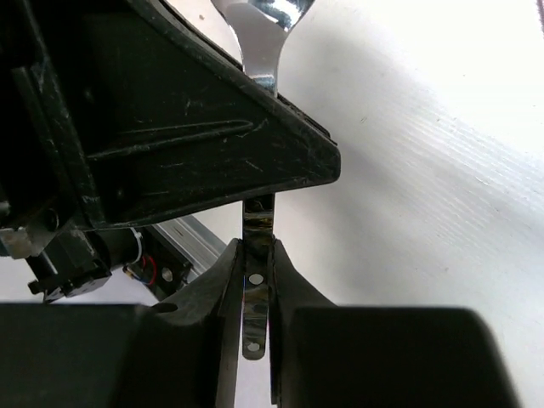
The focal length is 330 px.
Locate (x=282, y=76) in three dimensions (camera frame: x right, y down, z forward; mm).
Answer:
(10, -124, 310)

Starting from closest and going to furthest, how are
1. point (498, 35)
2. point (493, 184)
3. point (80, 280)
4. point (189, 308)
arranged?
point (189, 308), point (498, 35), point (493, 184), point (80, 280)

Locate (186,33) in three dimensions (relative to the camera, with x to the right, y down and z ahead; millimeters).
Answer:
(-24, -50, 93)

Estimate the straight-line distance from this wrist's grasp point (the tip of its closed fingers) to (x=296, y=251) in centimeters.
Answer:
20.6

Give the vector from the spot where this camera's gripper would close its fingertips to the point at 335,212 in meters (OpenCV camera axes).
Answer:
(0.066, -0.013, 0.168)

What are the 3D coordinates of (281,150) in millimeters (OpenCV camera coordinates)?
(3, -19, 110)

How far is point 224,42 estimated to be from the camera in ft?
1.09

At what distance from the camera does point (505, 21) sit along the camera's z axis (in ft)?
0.72

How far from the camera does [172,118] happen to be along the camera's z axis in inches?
3.99

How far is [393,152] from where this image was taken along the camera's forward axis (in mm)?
277

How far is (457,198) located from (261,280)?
0.20 m

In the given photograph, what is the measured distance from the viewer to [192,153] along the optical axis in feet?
0.35

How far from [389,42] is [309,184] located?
0.660 ft

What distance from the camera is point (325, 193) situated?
317 mm

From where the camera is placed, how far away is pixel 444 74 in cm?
24.4

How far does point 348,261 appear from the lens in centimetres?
32.3

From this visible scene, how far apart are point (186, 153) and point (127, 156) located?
0.061 ft

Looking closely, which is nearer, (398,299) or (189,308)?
(189,308)

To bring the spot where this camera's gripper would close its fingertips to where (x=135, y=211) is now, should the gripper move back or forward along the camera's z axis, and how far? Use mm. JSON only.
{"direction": "back", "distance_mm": 40}

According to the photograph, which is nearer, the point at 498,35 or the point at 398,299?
the point at 498,35

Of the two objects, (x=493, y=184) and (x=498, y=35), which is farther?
(x=493, y=184)

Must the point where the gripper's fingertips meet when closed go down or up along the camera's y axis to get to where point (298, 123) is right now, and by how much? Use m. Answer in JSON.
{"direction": "up", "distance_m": 0.044}

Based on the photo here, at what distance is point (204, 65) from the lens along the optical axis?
0.09m

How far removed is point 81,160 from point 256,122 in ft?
0.17

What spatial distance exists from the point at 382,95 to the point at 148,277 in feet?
1.26

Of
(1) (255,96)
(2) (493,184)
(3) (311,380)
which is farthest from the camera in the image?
(2) (493,184)

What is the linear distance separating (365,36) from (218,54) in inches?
8.20
